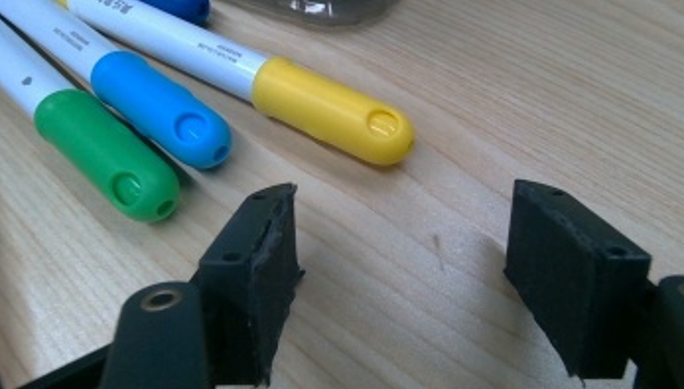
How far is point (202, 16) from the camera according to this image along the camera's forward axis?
0.150 meters

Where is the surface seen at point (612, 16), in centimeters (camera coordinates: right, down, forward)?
(9.9, -6.5, 14.9)

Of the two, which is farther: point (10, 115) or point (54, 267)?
point (10, 115)

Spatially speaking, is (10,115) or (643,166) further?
(10,115)

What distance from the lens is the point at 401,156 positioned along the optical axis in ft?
0.376

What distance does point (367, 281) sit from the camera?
10.7 cm

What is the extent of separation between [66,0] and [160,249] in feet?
0.325

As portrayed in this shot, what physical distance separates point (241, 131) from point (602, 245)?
102 mm

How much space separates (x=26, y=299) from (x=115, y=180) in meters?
0.036

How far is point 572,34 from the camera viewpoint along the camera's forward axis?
5.74 inches

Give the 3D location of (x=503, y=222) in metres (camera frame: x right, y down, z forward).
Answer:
(0.043, 0.007, 0.113)

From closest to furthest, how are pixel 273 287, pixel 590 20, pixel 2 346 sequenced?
1. pixel 273 287
2. pixel 2 346
3. pixel 590 20

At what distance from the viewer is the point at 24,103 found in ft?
0.412

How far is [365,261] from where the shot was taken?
0.110m

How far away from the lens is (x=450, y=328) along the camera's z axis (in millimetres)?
100

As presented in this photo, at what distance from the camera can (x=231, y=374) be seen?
0.230 ft

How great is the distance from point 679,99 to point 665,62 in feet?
0.055

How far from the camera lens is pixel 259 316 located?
0.222 ft

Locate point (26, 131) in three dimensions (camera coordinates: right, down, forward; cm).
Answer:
(-9.7, -2.0, 13.7)

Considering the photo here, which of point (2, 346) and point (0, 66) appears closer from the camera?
point (2, 346)

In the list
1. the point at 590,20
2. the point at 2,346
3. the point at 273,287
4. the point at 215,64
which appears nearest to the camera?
the point at 273,287

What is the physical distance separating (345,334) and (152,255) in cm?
5.4

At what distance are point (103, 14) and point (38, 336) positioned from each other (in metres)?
0.100
